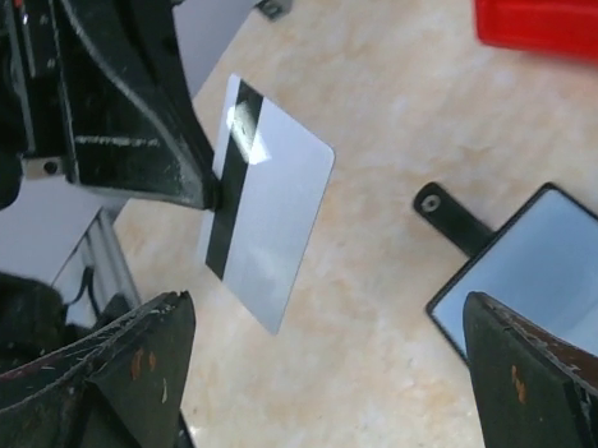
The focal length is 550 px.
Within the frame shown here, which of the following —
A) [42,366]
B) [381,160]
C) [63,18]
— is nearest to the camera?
[42,366]

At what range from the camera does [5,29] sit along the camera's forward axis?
29.2 centimetres

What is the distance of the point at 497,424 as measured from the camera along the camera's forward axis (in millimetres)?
115

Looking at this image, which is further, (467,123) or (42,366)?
(467,123)

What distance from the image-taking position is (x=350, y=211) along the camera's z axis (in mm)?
418

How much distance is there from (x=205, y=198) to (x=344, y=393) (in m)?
0.194

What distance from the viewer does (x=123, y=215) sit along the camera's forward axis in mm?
752

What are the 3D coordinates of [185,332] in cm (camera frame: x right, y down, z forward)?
(-2.8, 2.8, 14.2)

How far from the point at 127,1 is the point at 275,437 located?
0.286m

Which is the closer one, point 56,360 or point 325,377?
point 56,360

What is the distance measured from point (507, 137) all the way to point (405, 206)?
0.082 metres

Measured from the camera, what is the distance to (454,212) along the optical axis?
0.324m

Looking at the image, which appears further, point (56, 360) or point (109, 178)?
point (109, 178)

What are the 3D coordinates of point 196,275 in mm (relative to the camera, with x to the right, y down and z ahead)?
(-99, 50, 549)

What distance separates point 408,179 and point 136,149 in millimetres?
206

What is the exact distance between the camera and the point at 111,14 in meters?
0.238

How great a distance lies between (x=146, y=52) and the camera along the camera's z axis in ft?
0.795

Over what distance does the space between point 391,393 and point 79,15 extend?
10.01 inches

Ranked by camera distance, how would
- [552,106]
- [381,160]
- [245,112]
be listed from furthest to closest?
[381,160], [552,106], [245,112]

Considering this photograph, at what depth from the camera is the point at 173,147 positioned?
0.220 m

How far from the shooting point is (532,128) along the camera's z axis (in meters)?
0.327

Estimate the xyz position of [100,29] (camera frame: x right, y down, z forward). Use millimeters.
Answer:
(-81, -80, 233)
